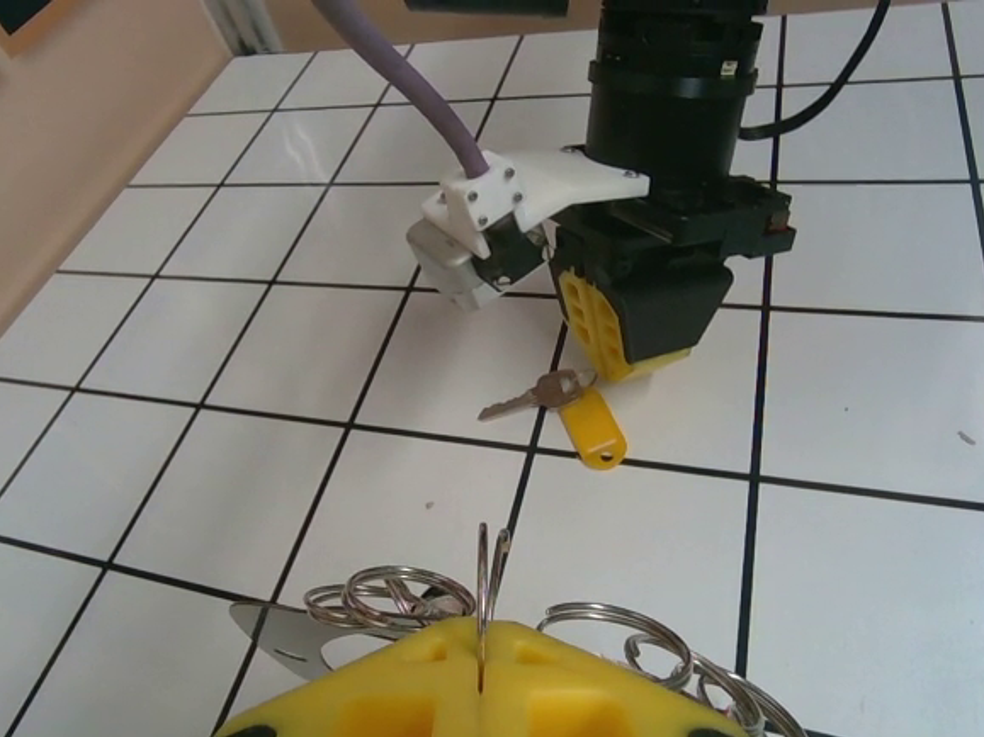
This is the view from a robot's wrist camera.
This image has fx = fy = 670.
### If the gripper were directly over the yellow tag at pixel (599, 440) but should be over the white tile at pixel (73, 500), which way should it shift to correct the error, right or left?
Left

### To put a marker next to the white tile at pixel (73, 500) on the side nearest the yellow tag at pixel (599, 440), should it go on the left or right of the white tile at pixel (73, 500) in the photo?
Right

